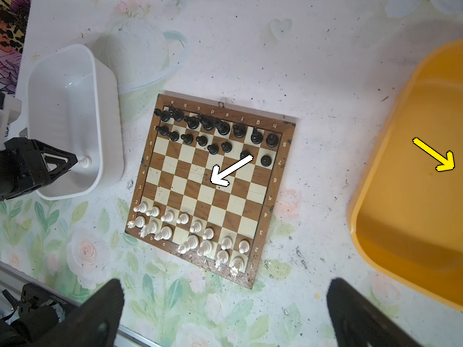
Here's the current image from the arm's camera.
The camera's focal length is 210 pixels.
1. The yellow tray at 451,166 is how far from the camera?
Approximately 26.3 cm
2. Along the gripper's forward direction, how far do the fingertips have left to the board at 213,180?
Approximately 23.1 cm
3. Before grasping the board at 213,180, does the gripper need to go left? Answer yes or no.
Yes
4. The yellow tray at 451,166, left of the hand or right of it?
Right
